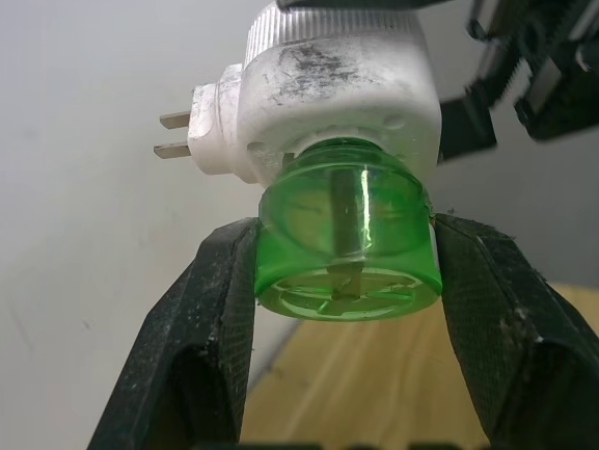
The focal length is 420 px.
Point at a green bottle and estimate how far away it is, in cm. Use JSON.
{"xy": [348, 253], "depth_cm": 8.0}
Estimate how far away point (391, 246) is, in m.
0.082
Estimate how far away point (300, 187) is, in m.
0.087
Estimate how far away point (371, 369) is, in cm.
36.7
